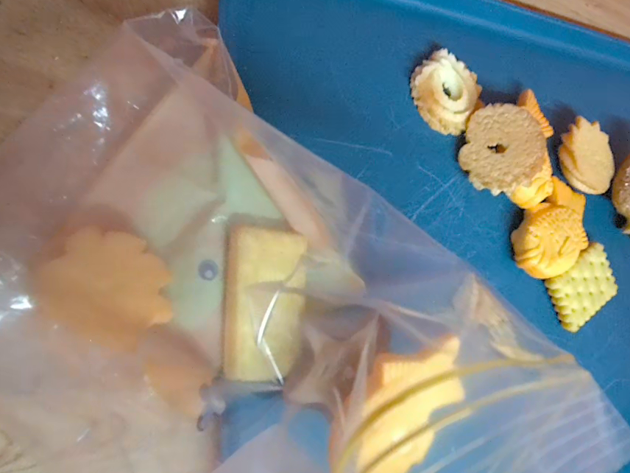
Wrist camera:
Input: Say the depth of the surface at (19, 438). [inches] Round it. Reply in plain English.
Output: Relative to the camera, the surface at (19, 438) sits at a depth of 7 in.
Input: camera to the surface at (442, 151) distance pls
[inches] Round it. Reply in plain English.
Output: Seen from the camera, the surface at (442, 151) lies at a depth of 10 in.
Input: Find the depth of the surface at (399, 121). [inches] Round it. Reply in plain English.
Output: The camera's distance to the surface at (399, 121) comes out to 10 in.
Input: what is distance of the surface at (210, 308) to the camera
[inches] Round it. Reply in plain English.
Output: In camera coordinates, the surface at (210, 308) has a depth of 7 in.
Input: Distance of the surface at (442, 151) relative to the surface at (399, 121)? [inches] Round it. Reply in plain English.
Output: Straight-line distance, the surface at (399, 121) to the surface at (442, 151): 1 in.
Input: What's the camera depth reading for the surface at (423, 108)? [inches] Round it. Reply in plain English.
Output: The camera's distance to the surface at (423, 108) comes out to 10 in.
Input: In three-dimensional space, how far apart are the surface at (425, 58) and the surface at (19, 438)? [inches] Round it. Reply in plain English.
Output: Measured point to point, the surface at (425, 58) and the surface at (19, 438) are 9 in apart.
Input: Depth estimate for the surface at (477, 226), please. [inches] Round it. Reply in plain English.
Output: The surface at (477, 226) has a depth from the camera of 10 in.
